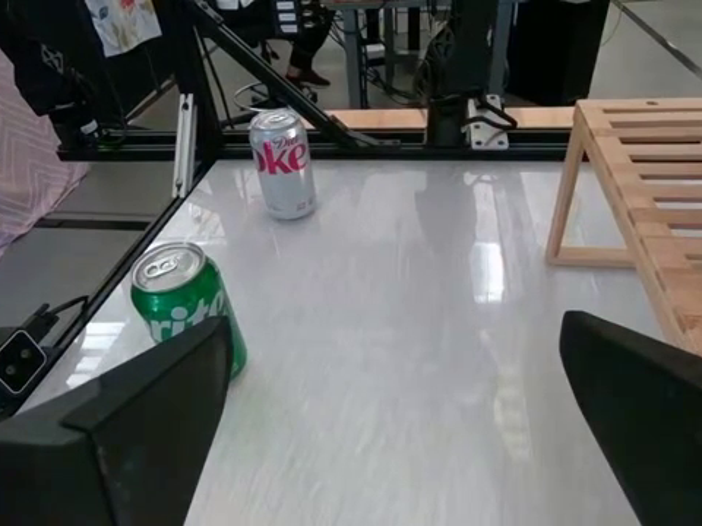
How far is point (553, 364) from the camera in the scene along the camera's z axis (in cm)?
40.5

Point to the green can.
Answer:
[187,316]

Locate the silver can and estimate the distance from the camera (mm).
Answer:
[282,165], 554 mm

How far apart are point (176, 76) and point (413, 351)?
0.528 metres

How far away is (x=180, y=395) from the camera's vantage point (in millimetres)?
82

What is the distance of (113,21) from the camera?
3010 millimetres

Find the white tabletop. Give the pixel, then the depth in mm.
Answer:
[443, 336], 441 mm

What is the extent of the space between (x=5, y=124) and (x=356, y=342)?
264.8 cm

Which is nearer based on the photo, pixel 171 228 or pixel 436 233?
pixel 436 233

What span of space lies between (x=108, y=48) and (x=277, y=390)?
3.307 meters

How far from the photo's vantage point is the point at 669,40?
3.187 m

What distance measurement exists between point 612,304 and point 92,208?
2.614m

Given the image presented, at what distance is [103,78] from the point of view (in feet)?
9.808

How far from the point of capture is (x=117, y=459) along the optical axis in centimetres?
6.5

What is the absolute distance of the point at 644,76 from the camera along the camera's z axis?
2809mm

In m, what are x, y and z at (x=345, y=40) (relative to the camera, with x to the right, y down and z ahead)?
(-0.022, -1.004, 2.124)

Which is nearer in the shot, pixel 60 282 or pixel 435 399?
pixel 435 399

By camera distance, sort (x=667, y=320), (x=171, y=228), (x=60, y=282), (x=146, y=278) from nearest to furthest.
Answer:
(x=667, y=320)
(x=146, y=278)
(x=171, y=228)
(x=60, y=282)

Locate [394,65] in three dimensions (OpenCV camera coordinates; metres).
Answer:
(0.275, -1.260, 3.001)

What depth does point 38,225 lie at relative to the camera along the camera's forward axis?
2.432m
